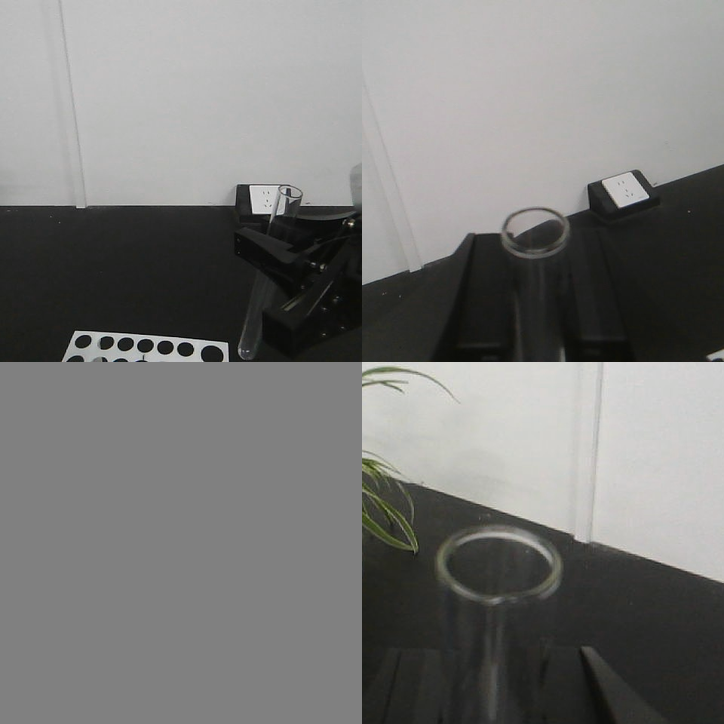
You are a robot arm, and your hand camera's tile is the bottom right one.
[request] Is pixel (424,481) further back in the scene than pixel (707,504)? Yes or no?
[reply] yes
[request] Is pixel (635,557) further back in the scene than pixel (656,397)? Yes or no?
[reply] yes
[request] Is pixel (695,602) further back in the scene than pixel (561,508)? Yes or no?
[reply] no
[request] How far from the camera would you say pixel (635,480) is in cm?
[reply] 83.1
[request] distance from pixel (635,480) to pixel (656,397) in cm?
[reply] 12.9
